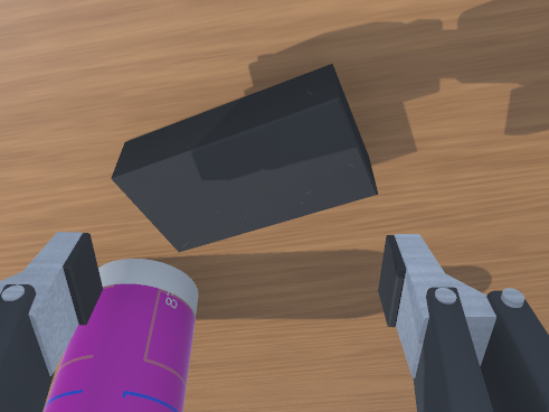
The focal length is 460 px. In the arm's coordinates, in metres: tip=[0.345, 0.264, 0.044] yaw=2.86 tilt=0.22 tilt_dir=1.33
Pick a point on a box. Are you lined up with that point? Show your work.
Box: pixel (249, 162)
Spot straight below the gripper: (245, 169)
Offset right in the image ~ 0.001 m
Offset up in the image ~ 0.003 m
Image right, in the arm's axes = (cos(yaw), sin(yaw)) = (cos(2.86), sin(2.86)) = (-0.961, 0.278)
Image up, in the arm's axes = (-sin(yaw), cos(yaw)) = (-0.278, -0.961)
Move = offset right * image right + offset up * image up = 0.001 * (-0.961, 0.278) + 0.003 * (-0.278, -0.961) = (-0.002, -0.003) m
New position = tip + move = (0.345, 0.264) + (-0.002, -0.003) = (0.343, 0.261) m
Distance to move = sqrt((-0.002)**2 + (-0.003)**2) = 0.004 m
Lined up (within 0.02 m)? 0.004 < 0.02, so yes
